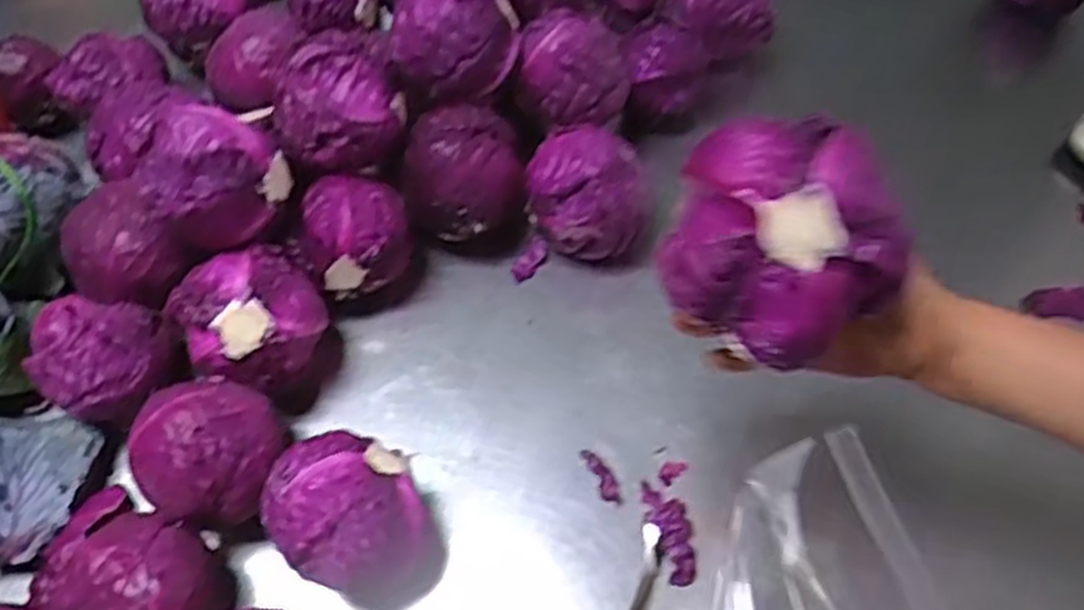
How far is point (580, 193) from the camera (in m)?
0.771
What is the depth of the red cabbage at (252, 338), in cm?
74.6
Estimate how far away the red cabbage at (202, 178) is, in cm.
71.8
